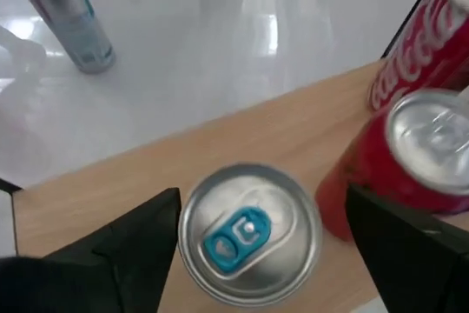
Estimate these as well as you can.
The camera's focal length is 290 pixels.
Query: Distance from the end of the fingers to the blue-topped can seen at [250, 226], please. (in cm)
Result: The gap is 1.1 cm.
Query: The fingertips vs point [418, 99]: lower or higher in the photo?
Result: The fingertips are lower in the photo.
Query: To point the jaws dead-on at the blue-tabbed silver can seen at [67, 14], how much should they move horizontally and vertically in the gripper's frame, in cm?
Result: The gripper should go 18.5 cm to the left and 9.1 cm up.
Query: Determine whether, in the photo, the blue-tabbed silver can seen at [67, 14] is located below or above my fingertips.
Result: The blue-tabbed silver can seen at [67, 14] appears above the fingertips in the photo.
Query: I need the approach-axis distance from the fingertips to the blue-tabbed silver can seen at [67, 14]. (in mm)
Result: Roughly 226 mm.
